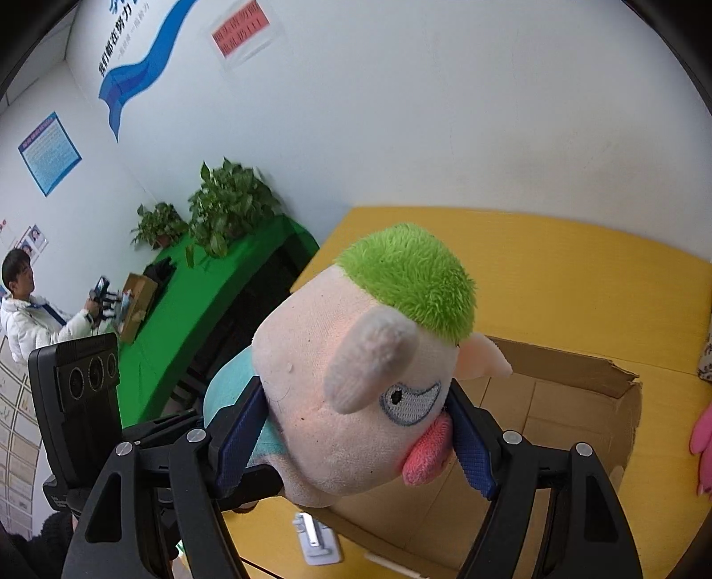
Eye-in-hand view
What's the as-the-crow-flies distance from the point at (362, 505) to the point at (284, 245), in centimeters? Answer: About 118.8 cm.
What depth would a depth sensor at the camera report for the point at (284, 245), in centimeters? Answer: About 130.6 cm.
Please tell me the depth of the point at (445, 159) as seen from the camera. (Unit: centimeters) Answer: About 64.2 cm.
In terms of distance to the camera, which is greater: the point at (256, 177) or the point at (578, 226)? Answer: The point at (256, 177).
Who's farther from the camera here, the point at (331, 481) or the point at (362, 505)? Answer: The point at (362, 505).
